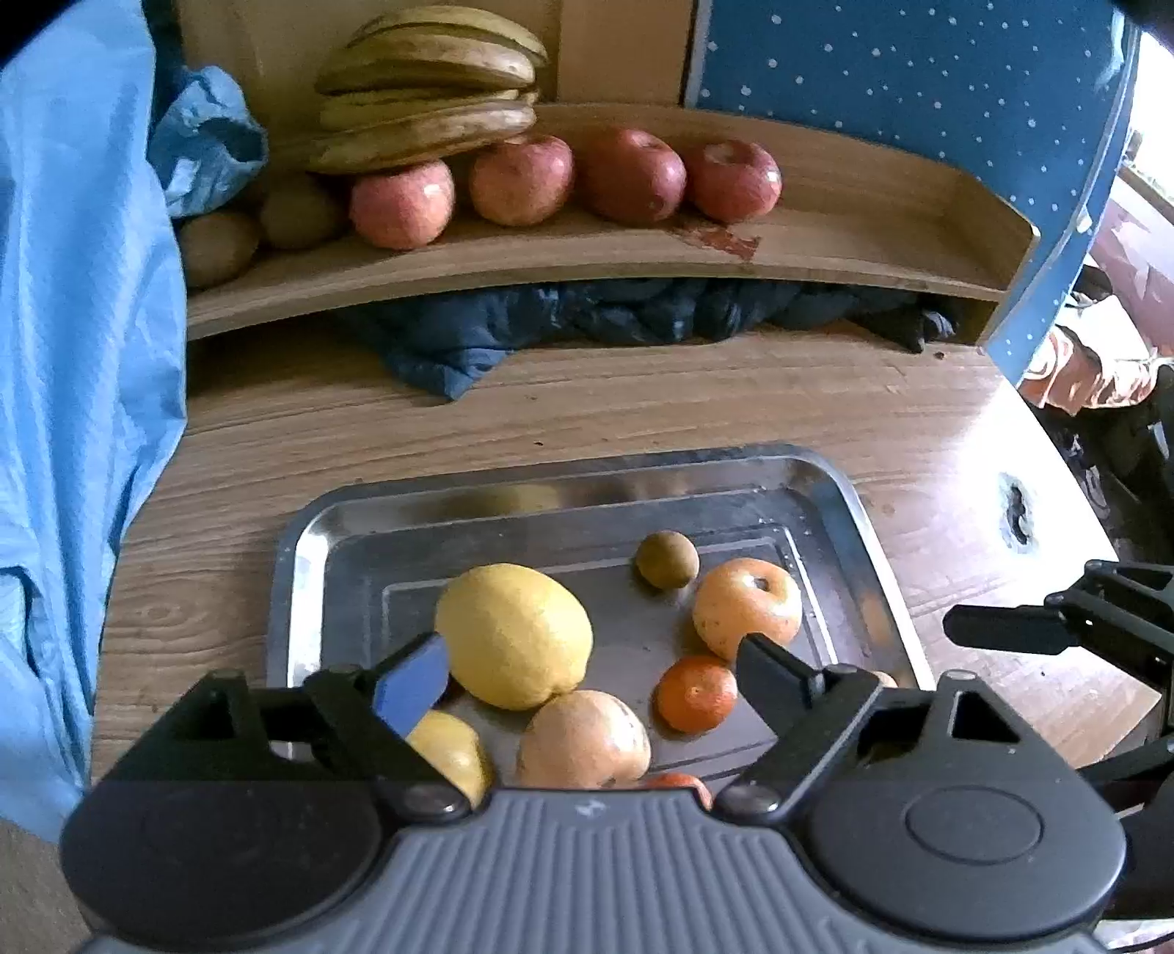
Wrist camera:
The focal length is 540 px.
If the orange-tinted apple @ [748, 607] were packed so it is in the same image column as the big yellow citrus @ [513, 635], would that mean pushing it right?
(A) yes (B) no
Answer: B
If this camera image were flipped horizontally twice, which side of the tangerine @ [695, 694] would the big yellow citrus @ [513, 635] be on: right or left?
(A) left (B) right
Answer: A
